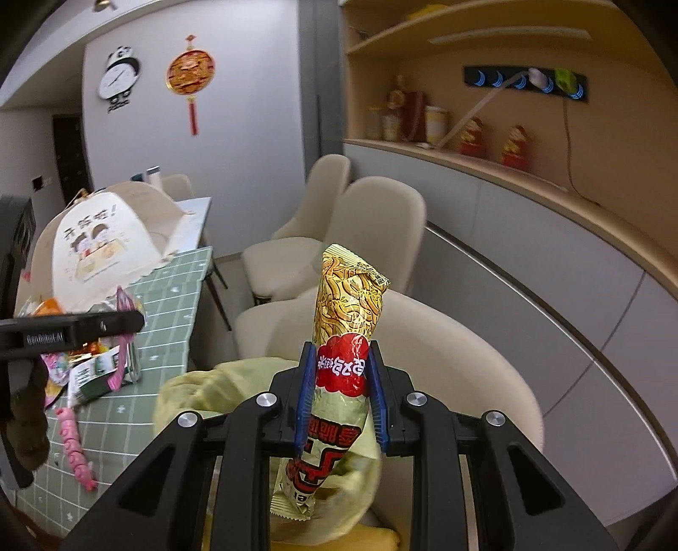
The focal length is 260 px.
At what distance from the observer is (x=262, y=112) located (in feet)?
5.238

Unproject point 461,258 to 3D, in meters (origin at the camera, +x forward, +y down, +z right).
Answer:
(0.635, -0.071, 0.321)

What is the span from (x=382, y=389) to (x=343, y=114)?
1332 mm

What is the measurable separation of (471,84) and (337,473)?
110.8cm

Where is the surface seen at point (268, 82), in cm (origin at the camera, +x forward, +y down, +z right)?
(147.3, -151.6, -52.7)

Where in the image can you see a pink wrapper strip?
[76, 444]

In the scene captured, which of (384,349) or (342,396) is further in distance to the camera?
(384,349)

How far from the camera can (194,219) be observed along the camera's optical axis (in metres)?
0.835

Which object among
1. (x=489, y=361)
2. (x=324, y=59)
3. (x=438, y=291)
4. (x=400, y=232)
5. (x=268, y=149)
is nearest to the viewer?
(x=489, y=361)

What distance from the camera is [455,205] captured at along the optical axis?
610 millimetres

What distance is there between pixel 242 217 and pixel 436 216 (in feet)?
5.639

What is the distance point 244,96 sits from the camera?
57.92 inches

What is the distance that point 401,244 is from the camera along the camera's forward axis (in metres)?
0.613

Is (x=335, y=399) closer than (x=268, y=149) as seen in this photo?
Yes

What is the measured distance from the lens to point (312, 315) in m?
0.307

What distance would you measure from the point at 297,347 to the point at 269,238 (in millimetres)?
1990

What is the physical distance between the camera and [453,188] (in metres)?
0.600

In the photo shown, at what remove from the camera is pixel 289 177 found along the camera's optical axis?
6.436 feet

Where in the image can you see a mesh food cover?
(106, 237)
